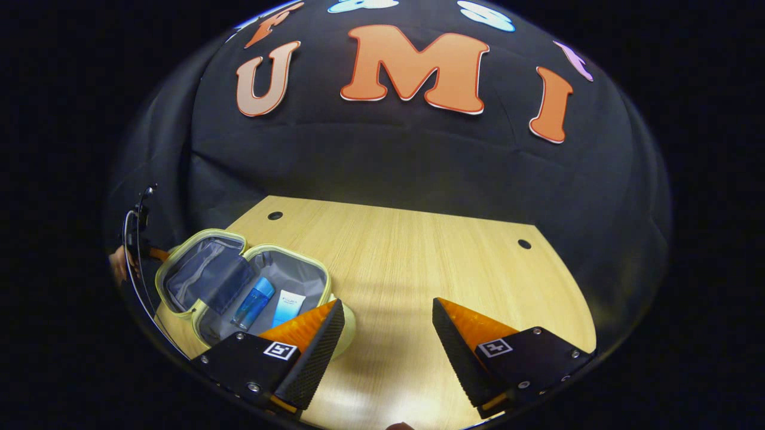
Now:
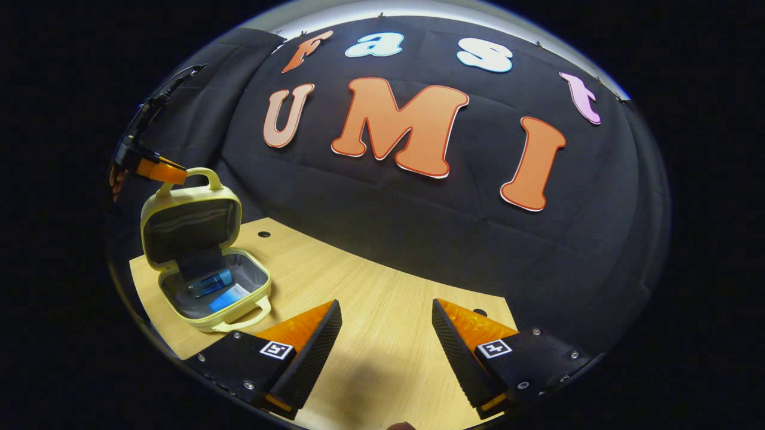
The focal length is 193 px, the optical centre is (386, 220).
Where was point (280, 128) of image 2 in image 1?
[260, 93]
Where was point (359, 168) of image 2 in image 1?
[380, 113]
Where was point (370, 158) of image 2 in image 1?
[393, 100]
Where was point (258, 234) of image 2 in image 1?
[268, 218]
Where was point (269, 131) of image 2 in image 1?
[246, 102]
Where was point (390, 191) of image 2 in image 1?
[422, 133]
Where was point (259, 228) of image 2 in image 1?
[265, 211]
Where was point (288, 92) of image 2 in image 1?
[262, 58]
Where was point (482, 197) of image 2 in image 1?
[514, 130]
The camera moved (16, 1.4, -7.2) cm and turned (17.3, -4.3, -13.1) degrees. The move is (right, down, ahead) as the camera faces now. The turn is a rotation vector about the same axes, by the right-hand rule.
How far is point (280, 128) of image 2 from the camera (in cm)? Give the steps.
In image 1: (260, 93)
Lens distortion: too large to triangulate
Depth by eye ≈ 62.0 cm
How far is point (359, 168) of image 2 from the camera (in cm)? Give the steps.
In image 1: (380, 113)
Lens distortion: too large to triangulate
Depth by eye ≈ 57.3 cm
